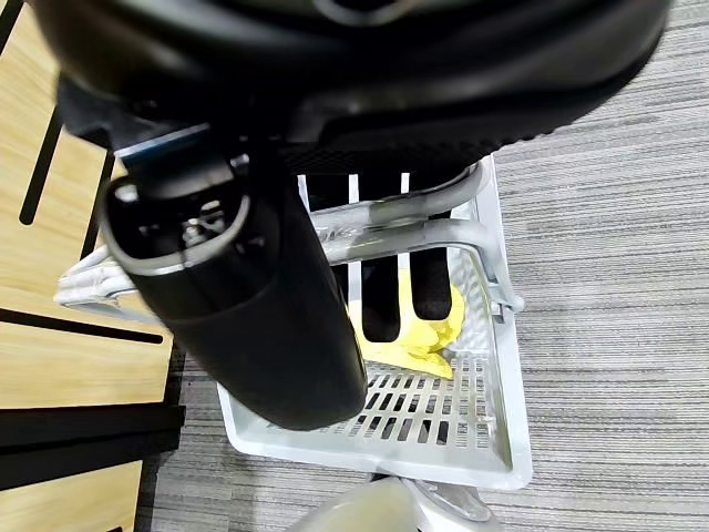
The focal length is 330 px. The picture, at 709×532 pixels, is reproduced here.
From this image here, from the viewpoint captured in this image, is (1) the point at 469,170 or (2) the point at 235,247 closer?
(2) the point at 235,247

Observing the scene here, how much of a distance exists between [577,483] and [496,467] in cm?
36.6

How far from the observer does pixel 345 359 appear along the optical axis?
0.074m

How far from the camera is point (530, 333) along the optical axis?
566mm

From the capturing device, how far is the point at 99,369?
1.686 ft

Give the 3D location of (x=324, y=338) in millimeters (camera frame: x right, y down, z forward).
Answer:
(-6, 12, 66)

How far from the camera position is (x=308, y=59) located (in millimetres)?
43

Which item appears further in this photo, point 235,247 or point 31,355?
point 31,355

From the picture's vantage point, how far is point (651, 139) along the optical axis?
23.60 inches

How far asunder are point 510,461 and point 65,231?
0.618 metres

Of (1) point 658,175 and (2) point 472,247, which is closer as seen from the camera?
(2) point 472,247

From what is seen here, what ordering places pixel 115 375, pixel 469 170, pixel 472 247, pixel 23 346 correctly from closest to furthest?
pixel 469 170 → pixel 472 247 → pixel 23 346 → pixel 115 375

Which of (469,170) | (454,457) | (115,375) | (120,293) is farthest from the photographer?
(115,375)

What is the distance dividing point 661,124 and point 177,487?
1.151 meters

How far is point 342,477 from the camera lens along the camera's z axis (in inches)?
23.35

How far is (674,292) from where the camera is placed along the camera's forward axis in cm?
52.5

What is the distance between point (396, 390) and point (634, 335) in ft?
1.376

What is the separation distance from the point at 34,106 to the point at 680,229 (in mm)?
1005

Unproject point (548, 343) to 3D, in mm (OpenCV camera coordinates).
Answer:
(325, 110, 555)

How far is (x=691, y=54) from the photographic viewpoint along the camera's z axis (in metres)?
0.621

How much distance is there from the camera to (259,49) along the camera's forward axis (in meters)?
0.041

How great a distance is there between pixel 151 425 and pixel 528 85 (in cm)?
73.4

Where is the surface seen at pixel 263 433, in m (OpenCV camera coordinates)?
(-0.089, 0.155, 0.331)
